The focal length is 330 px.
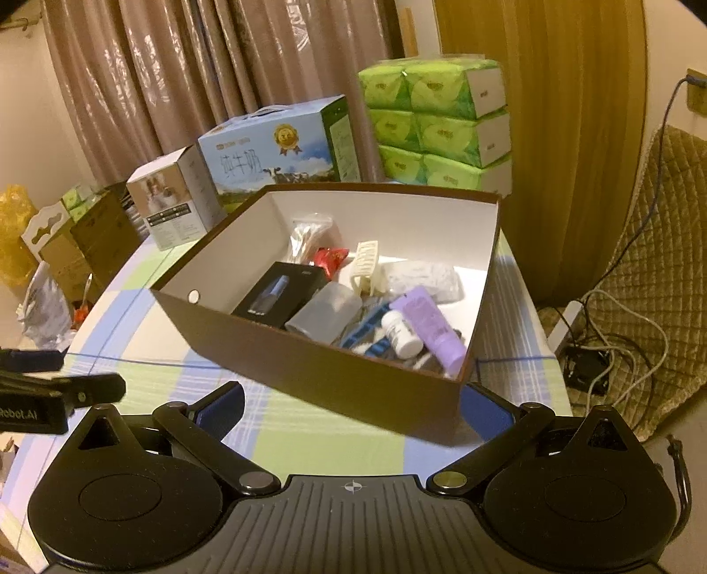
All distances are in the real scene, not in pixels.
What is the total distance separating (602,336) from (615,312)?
0.269ft

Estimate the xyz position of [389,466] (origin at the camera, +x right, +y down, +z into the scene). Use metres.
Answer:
(0.032, 0.141, 0.268)

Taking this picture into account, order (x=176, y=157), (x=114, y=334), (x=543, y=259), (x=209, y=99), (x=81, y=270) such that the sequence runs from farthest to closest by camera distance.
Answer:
(x=209, y=99) > (x=81, y=270) > (x=543, y=259) > (x=176, y=157) > (x=114, y=334)

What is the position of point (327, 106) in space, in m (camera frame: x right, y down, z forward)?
(-0.040, -0.325, 0.467)

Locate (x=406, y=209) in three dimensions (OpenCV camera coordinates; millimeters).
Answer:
(67, -121, 399)

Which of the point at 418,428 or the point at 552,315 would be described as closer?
the point at 418,428

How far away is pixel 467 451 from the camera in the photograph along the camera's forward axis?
0.261 metres

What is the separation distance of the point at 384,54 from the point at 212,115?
0.821 m

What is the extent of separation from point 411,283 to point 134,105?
1678 millimetres

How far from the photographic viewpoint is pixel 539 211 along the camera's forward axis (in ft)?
2.182

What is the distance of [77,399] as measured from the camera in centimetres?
12.7

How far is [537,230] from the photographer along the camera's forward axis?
2.293ft

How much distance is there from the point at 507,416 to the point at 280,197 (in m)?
0.463

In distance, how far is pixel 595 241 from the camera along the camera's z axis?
0.694 metres

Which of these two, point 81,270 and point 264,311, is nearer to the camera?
point 264,311

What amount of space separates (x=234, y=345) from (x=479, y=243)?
0.304m

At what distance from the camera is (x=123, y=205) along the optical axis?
1.237 metres

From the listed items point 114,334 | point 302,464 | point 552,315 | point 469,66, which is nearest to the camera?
point 302,464

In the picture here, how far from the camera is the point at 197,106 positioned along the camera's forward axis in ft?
3.929

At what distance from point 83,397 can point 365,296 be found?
311mm

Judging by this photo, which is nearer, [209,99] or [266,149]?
[266,149]

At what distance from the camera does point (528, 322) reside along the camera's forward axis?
34.5 cm

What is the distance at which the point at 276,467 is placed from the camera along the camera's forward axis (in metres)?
0.284
